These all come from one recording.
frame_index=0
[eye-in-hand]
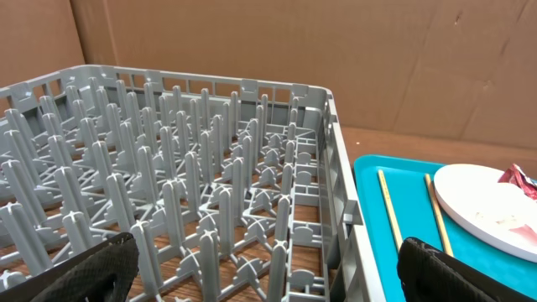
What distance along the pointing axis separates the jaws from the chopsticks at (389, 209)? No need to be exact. The chopsticks at (389, 209): 22 cm.
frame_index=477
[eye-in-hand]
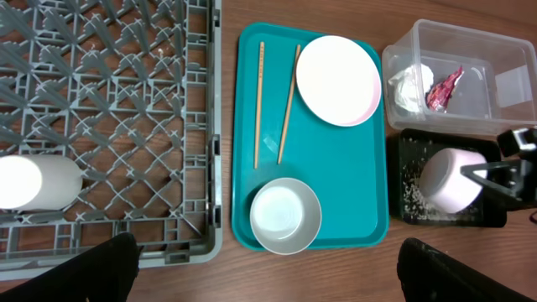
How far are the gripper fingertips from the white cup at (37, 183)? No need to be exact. Looks like 32 cm.
